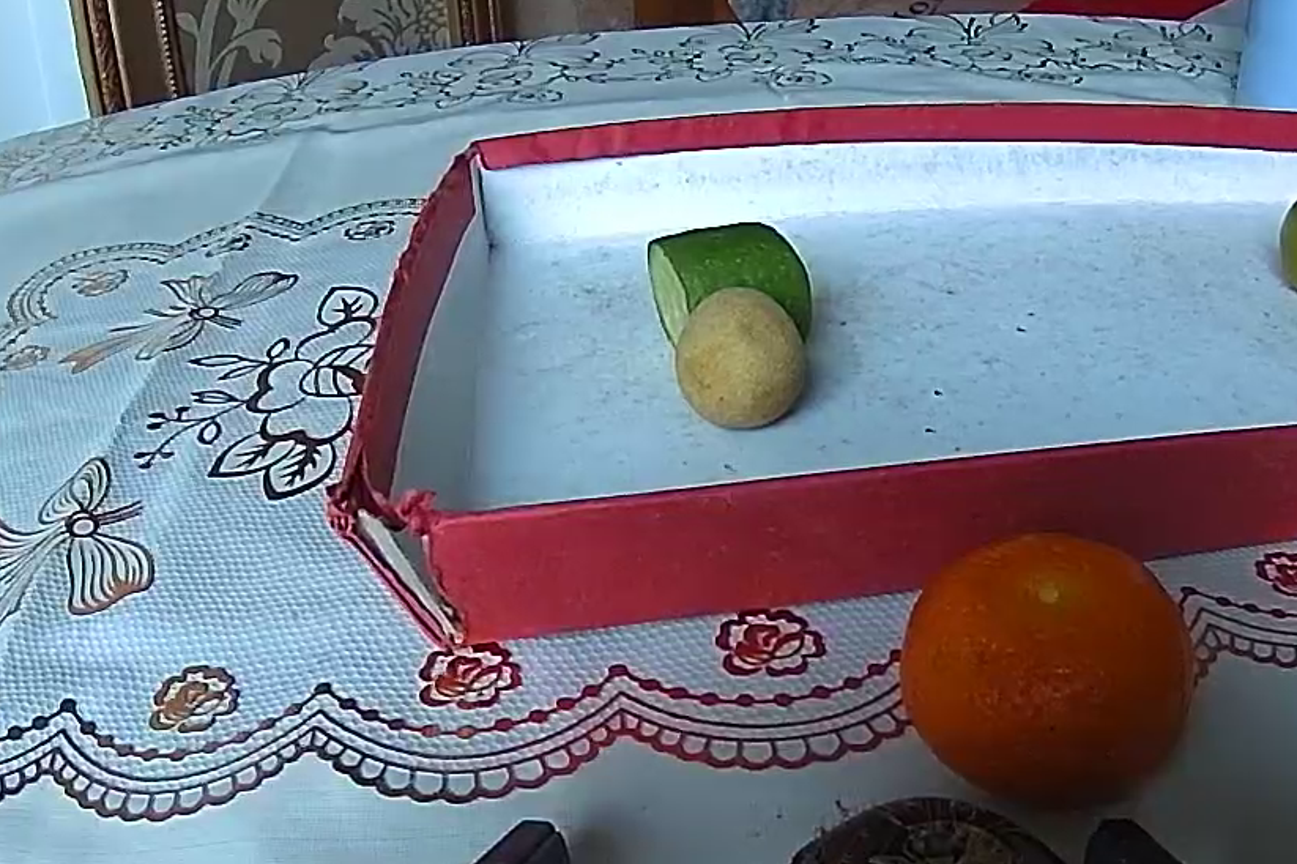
[request] A shout from the camera bounces off each object. Which of the green chunk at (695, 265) or the orange at (1045, 656) sends its echo back quicker? Format: JSON
[reply] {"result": "the orange"}
[request] A robot ignoring depth compares the image sizes of the orange at (1045, 656) and the green chunk. Would it overestimate or underestimate the true size of the green chunk relative to the orange at (1045, 656)? Format: JSON
[reply] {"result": "underestimate"}
[request] Spin the picture half a turn in its own plane. Which side of the orange at (1045, 656) is the green chunk on then, right or left? Format: JSON
[reply] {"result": "right"}
[request] Would it be wrong to deny that the green chunk is to the left of the orange at (1045, 656), from the camera's perspective? Format: JSON
[reply] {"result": "yes"}
